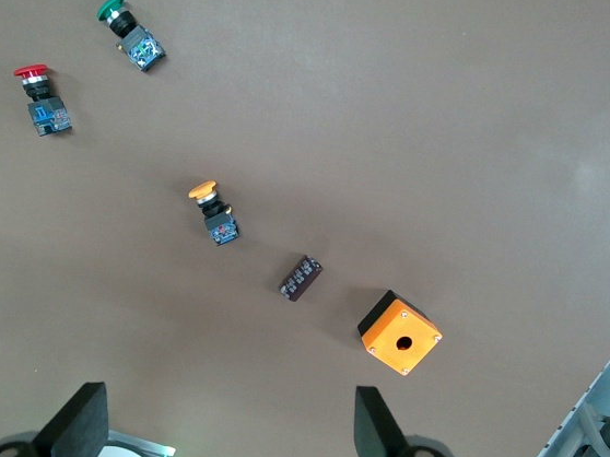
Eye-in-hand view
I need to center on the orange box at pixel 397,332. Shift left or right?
Right
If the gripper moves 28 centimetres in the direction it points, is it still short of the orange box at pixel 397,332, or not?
Yes
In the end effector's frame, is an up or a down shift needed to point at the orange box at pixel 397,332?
Down
